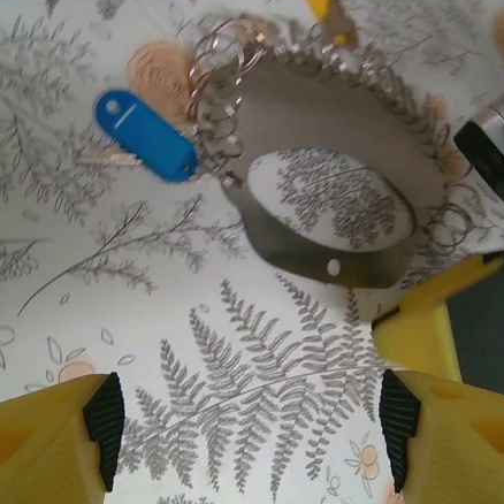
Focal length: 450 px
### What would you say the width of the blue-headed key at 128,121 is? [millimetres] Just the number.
20

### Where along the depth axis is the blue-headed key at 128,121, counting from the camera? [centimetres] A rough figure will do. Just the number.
19

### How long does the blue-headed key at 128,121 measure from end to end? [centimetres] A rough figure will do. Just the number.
5

